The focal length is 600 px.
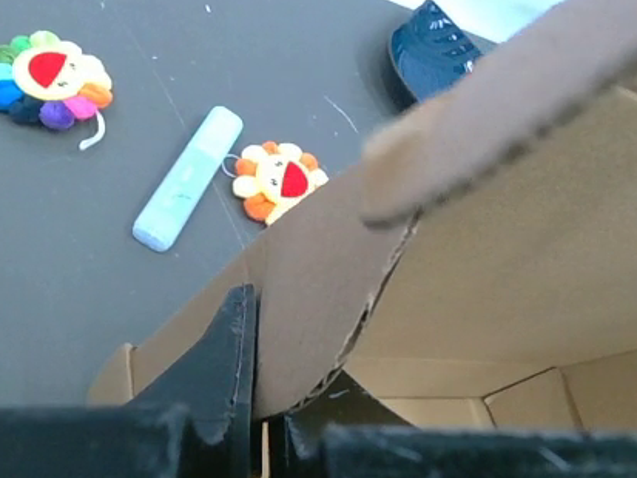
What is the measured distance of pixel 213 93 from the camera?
16.46 inches

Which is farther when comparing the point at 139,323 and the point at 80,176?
the point at 80,176

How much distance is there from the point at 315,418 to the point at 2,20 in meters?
0.370

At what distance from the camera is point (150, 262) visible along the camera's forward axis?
31.7 cm

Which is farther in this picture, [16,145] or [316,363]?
[16,145]

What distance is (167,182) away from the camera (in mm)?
338

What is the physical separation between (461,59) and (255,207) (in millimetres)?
341

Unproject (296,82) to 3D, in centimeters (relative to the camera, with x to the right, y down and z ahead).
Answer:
(-1.8, -12.5, 47.9)

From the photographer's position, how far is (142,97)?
0.378m

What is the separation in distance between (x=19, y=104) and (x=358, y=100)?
0.284 meters

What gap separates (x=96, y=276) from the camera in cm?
29.5

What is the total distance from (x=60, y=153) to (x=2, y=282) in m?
0.088

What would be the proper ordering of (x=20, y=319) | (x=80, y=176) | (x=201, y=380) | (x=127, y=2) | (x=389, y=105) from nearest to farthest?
(x=201, y=380) → (x=20, y=319) → (x=80, y=176) → (x=127, y=2) → (x=389, y=105)

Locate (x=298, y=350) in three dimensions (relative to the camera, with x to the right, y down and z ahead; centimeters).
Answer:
(-0.3, 1.8, 9.9)

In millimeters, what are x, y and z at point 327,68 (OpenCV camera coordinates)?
(7, -145, 512)

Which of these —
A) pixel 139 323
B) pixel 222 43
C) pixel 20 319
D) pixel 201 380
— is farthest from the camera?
pixel 222 43

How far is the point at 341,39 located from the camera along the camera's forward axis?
55.3cm

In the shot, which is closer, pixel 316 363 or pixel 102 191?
pixel 316 363

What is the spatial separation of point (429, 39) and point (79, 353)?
0.473 metres

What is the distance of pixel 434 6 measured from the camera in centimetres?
61.6

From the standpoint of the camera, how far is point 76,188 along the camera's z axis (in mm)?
316

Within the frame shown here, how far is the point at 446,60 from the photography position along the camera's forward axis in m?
0.599

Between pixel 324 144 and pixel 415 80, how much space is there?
5.88 inches
